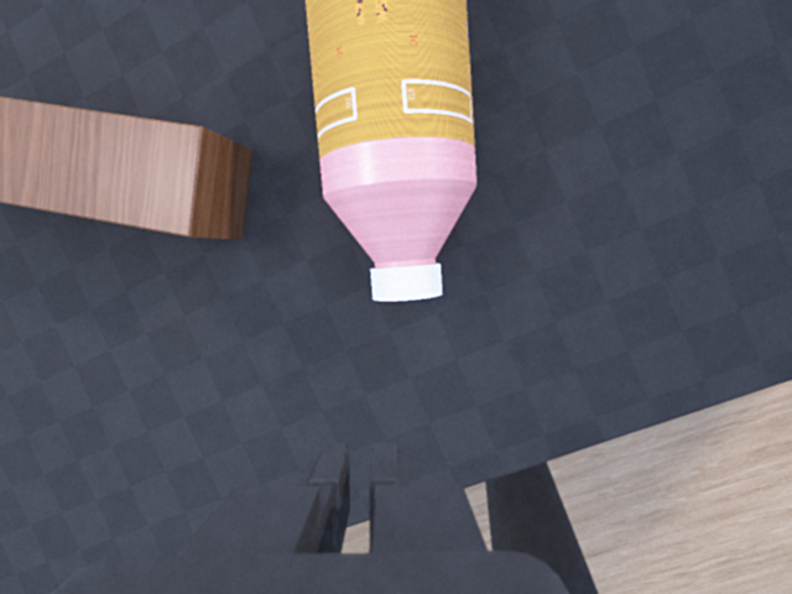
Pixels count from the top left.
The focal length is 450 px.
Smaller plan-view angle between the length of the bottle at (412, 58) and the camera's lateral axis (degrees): 86
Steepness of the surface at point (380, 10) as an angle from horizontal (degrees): 4
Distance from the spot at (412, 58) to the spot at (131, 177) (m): 0.13
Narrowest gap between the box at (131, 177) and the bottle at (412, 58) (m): 0.05
